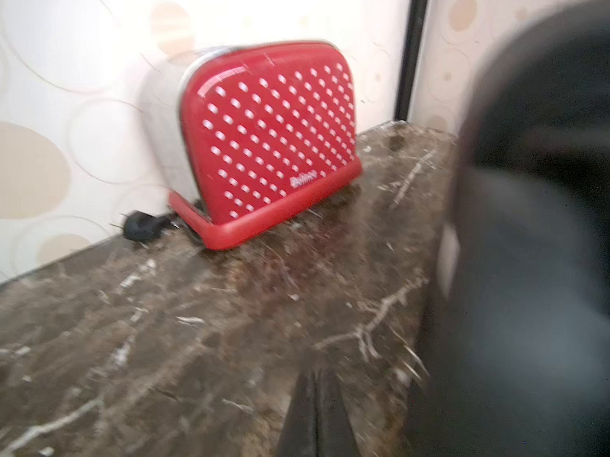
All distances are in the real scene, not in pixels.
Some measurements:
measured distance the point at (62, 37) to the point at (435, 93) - 71 centimeters
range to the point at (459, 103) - 64 centimeters
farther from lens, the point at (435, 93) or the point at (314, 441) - The point at (435, 93)
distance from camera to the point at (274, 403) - 21 centimeters
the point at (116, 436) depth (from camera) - 20 centimeters
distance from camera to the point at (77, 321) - 28 centimeters
